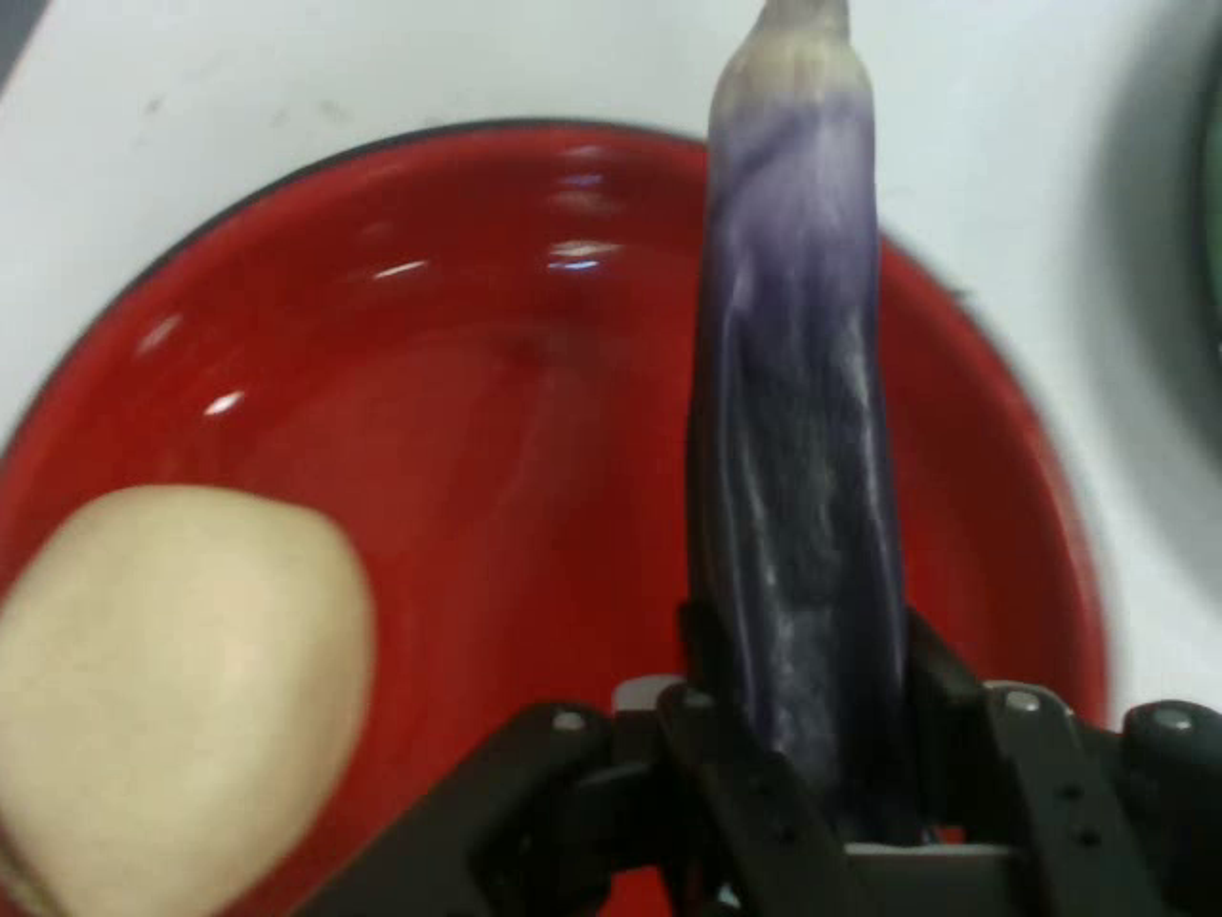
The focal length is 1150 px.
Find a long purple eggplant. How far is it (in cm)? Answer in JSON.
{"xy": [791, 491], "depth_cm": 16.2}
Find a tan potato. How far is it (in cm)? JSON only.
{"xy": [188, 625], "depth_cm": 21.4}
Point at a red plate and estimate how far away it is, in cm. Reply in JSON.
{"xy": [426, 342], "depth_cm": 28.2}
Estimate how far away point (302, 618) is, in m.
0.224
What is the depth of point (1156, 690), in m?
0.269
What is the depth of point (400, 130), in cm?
29.6
